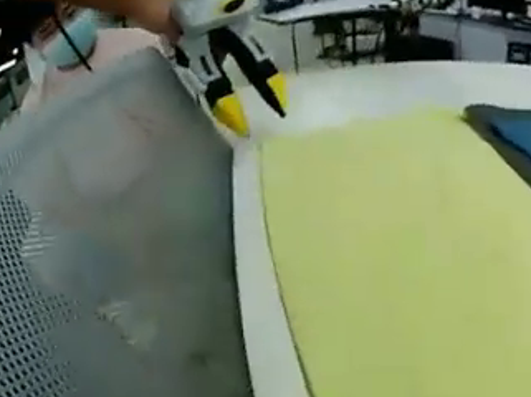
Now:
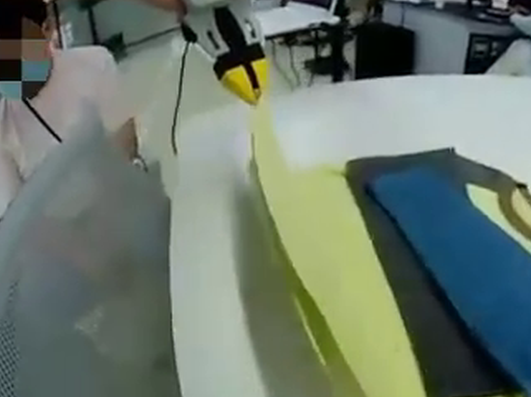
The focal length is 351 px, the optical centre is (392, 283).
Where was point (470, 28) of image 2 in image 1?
[508, 37]
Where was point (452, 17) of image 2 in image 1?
[489, 27]
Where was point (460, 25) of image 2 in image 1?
[498, 34]
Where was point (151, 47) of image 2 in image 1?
hidden
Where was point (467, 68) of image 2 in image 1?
hidden
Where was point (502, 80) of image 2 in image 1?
out of view
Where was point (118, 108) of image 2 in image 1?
hidden
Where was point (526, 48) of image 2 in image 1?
out of view
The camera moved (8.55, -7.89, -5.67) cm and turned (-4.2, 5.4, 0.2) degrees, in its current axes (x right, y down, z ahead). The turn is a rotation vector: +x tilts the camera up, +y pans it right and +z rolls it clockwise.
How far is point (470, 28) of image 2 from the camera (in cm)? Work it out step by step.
Same point in image 1: (508, 37)
Lens distortion: too large to triangulate
Depth ~ 170.2 cm
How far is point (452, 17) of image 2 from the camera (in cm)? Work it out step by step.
Same point in image 1: (489, 27)
Lens distortion: too large to triangulate
Depth ~ 174.4 cm
